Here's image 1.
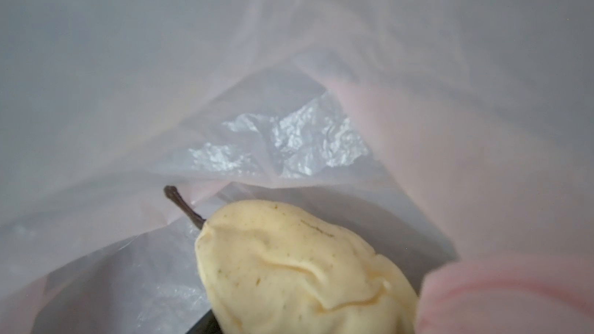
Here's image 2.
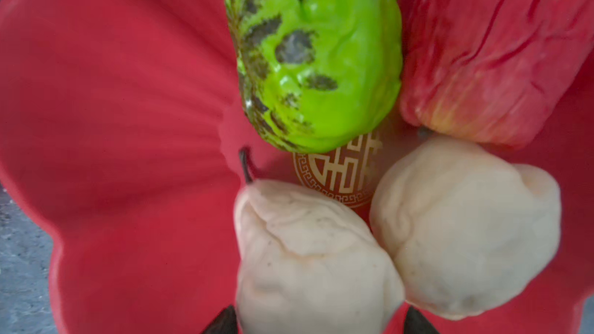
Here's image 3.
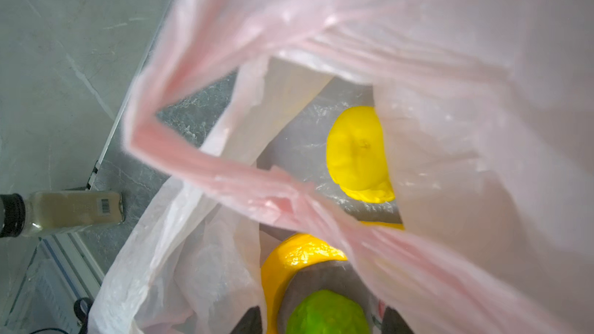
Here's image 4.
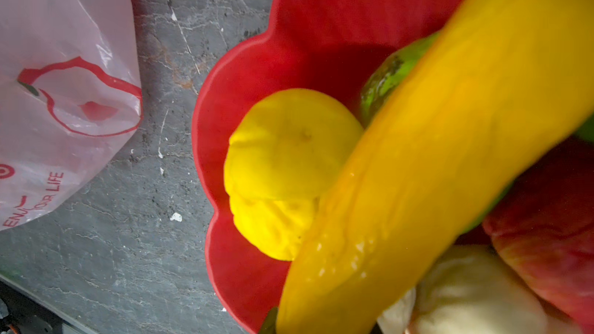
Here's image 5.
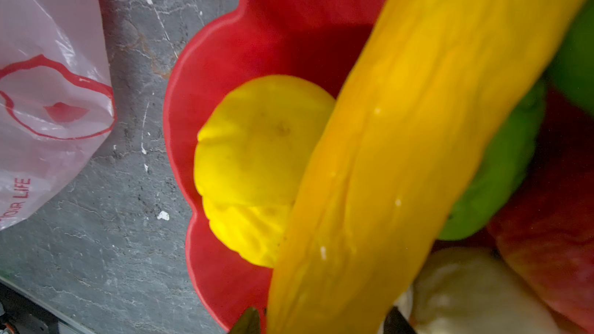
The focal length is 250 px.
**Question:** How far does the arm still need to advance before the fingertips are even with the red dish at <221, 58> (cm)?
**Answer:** roughly 5.0 cm

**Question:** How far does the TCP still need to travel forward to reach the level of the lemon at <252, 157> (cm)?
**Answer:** roughly 1.1 cm

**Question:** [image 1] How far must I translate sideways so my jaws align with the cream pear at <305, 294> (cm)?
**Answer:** left by 0.5 cm

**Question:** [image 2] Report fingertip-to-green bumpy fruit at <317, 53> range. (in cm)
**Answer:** roughly 8.6 cm

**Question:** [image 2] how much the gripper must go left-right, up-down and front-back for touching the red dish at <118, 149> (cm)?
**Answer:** left by 8.4 cm, then up by 5.1 cm, then forward by 3.7 cm

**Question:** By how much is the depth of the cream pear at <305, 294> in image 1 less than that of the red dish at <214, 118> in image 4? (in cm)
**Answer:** 4.1 cm

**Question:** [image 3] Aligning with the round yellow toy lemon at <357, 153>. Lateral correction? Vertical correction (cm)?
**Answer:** right by 2.6 cm, then up by 2.3 cm

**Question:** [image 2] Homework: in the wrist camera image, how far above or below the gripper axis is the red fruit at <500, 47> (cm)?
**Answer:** up by 8.7 cm

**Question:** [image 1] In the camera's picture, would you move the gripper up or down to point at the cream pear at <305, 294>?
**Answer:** up

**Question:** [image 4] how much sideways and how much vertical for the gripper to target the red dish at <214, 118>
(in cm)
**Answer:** left by 5.2 cm, then up by 5.7 cm

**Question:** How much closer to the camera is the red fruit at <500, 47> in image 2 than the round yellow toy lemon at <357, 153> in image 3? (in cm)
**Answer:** 10.0 cm

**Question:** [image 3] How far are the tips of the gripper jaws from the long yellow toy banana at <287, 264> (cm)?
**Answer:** roughly 12.1 cm

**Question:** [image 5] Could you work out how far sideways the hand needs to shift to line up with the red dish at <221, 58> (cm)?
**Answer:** left by 4.0 cm

